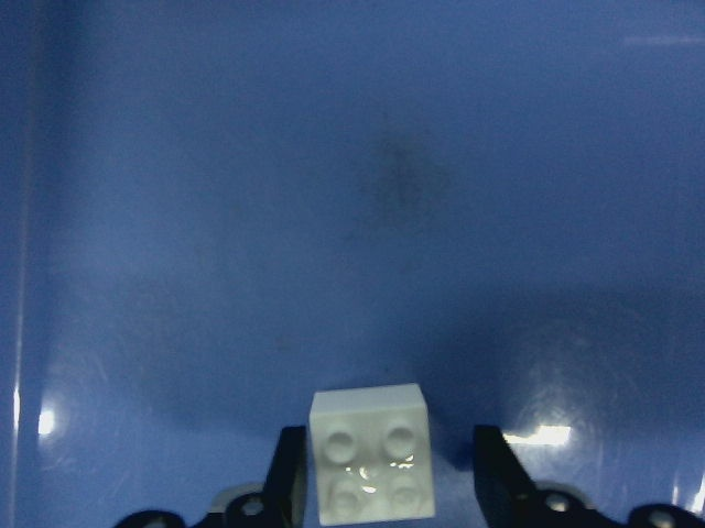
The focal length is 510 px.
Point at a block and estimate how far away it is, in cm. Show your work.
Location: (370, 440)
Endpoints: (314, 459), (429, 449)
Size in pixels = sqrt((429 - 314)^2 + (459 - 449)^2) = 115 px
Physical size ≈ 3.2 cm
Distance from the camera = focal length * physical size / size in pixels = 510 * 3.2 / 115 = 14.2 cm
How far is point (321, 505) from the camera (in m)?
0.141
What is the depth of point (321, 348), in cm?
15.8
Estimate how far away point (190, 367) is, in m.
0.159
